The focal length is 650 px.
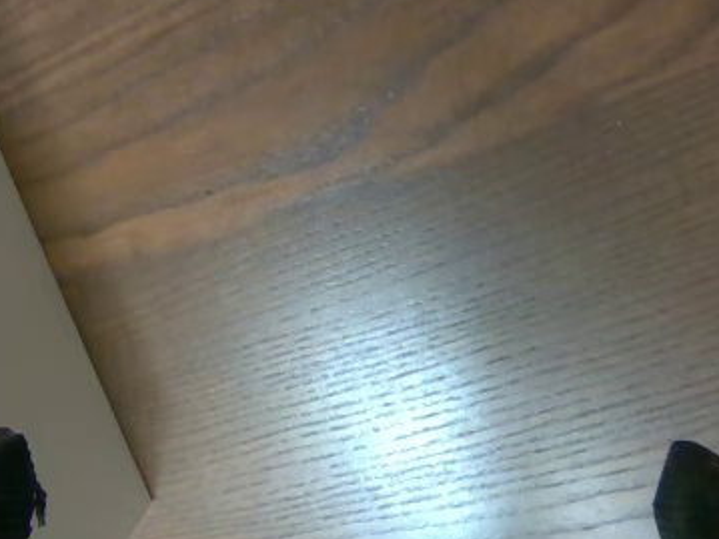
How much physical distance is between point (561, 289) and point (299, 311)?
0.327 feet

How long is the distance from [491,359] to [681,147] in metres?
0.10

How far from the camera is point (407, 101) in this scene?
225 mm

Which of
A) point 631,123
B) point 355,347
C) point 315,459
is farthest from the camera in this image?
point 315,459

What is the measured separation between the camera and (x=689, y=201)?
0.22m

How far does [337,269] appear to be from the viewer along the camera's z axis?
0.25 meters

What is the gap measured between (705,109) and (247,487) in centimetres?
23.5

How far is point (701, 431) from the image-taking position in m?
0.25

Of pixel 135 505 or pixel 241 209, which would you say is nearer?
pixel 241 209

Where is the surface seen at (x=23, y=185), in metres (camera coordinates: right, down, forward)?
(-0.137, -0.034, 0.258)

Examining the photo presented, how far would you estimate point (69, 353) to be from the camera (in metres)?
0.27

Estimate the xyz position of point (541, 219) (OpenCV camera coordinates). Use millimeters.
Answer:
(64, -18, 232)

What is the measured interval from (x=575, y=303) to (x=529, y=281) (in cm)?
1.9

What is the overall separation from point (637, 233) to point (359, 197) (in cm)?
9.8

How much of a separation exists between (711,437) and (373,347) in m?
0.13

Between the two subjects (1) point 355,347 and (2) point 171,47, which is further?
(1) point 355,347

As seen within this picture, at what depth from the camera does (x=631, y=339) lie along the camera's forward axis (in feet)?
0.79

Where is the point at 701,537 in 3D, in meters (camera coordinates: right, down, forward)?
(0.044, 0.034, 0.085)

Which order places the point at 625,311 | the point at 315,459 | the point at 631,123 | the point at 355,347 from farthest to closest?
the point at 315,459 → the point at 355,347 → the point at 625,311 → the point at 631,123

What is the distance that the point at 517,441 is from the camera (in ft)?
0.86

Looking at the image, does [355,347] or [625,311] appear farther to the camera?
[355,347]

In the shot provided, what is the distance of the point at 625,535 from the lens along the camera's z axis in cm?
27.1

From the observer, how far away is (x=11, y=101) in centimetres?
24.7
